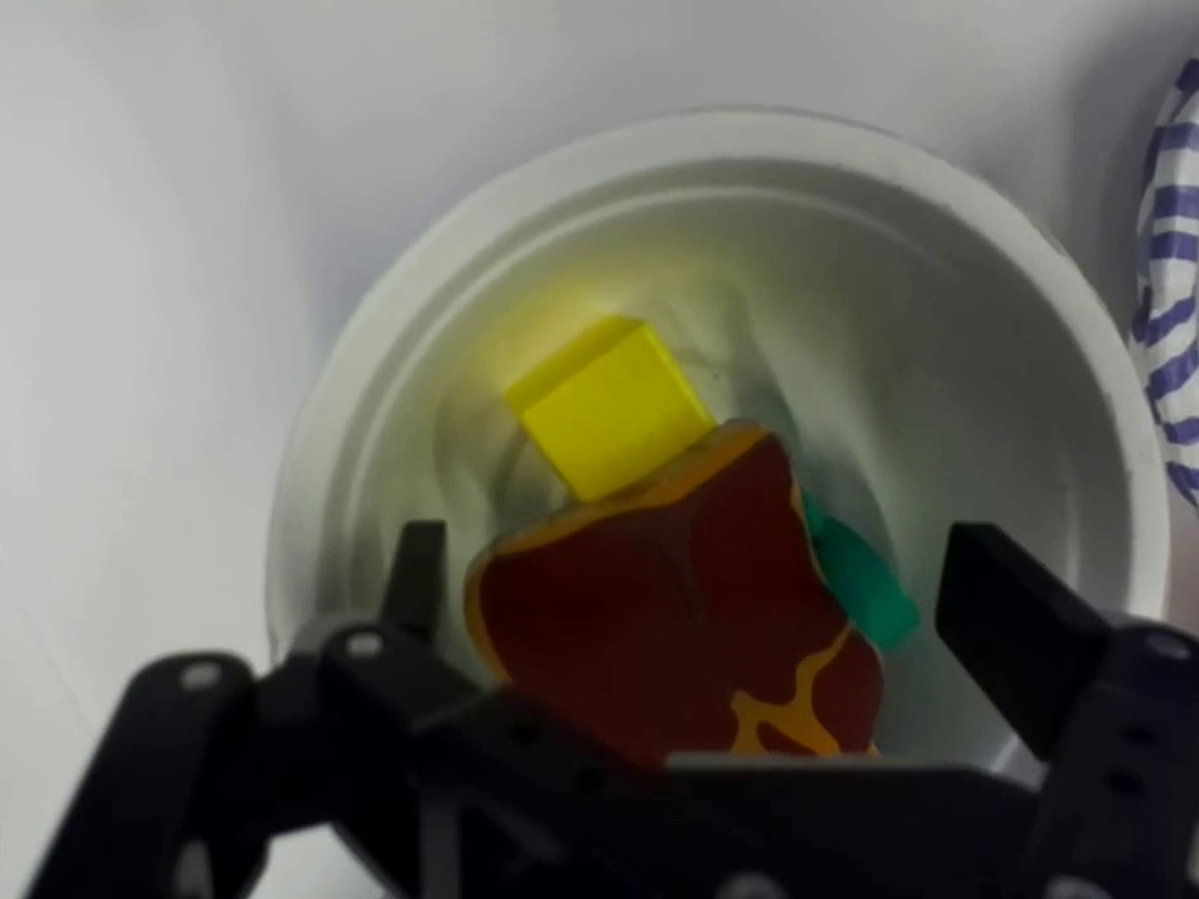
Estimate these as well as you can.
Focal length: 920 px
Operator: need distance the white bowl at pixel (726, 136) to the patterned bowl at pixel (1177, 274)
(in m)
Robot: 0.107 m
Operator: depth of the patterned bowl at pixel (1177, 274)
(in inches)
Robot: 7.1 in
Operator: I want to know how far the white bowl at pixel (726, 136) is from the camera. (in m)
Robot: 0.138 m
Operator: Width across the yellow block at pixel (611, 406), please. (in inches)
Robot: 1.2 in
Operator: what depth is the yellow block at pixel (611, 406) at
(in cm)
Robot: 18.3 cm
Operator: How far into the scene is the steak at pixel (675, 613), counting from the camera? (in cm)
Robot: 16.9 cm
